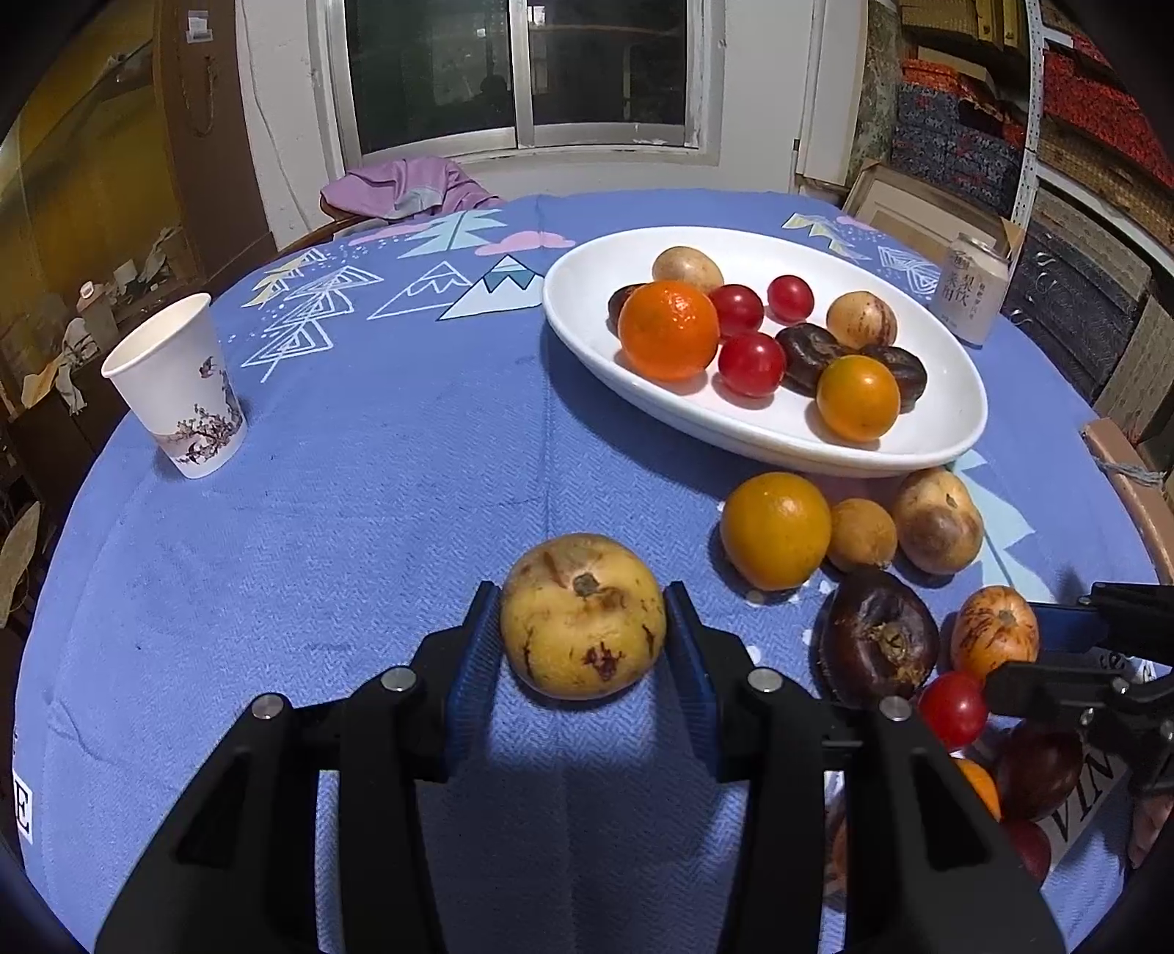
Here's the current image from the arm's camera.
width of the yellow spotted fruit: 4 centimeters
nearer to lens (the blue tablecloth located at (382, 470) / the yellow spotted fruit): the yellow spotted fruit
